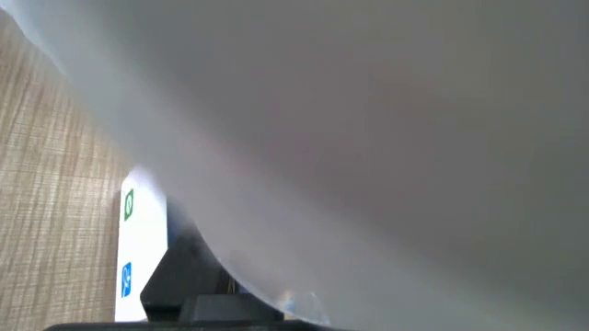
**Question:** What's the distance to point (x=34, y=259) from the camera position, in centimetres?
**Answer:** Looks like 16.7 cm.

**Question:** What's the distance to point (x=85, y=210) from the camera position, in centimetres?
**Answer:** Looks like 19.3 cm.

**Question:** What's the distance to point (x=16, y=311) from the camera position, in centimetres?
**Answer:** Looks like 15.4 cm.

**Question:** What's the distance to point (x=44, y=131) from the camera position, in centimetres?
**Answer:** Looks like 20.1 cm.

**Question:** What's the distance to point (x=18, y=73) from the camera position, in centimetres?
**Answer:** Looks like 20.9 cm.

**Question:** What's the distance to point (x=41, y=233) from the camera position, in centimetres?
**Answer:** Looks like 17.5 cm.

